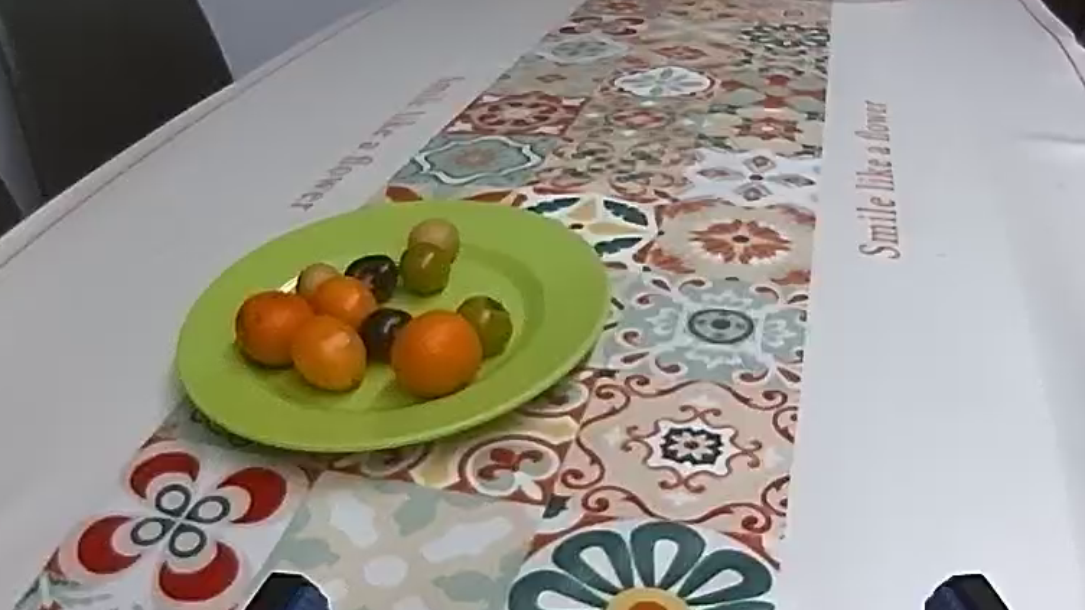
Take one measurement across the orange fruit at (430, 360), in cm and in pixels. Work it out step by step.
True span ≈ 3.9 cm
Edge pixels: (404, 387), (467, 323)
Apparent span = √((467 - 404)² + (387 - 323)²) = 90 px
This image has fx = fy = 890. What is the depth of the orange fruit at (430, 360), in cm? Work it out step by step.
Distance = focal length · true span / apparent span = 890 · 3.9 / 90 = 38.6 cm
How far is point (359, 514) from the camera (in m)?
0.340
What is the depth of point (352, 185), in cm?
60.1
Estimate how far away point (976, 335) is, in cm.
43.3
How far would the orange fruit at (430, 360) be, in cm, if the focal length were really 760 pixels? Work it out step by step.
Distance = focal length · true span / apparent span = 760 · 3.9 / 90 = 32.9 cm
